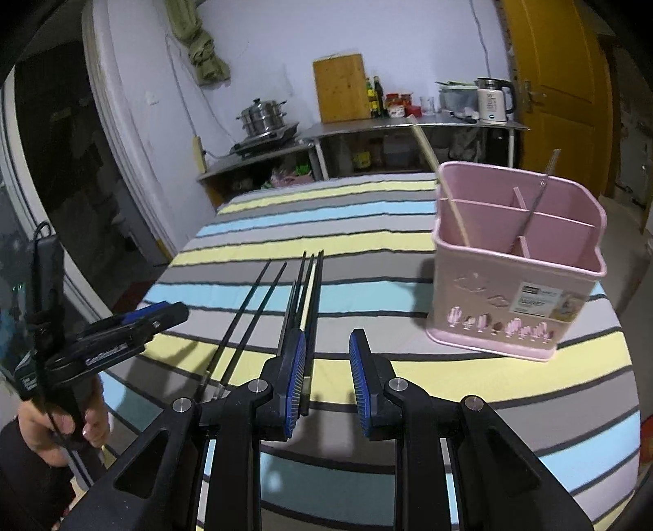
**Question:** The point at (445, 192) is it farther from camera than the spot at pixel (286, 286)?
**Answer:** No.

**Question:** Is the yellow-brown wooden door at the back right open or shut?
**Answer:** Open

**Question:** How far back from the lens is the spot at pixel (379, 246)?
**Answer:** About 34.5 cm.

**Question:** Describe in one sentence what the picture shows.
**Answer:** Black grippers reach over a table with a striped cloth, where dark sticks lie near a pink utensil holder, with a kitchen counter in the background.

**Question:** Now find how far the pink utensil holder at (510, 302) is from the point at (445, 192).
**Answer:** Roughly 9.9 cm.

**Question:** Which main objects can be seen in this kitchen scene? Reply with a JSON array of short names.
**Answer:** ["striped tablecloth", "pink utensil holder", "dark chopsticks", "cutting board", "metal pot", "electric kettle", "bottles", "jars", "wooden door", "black grippers", "hand"]

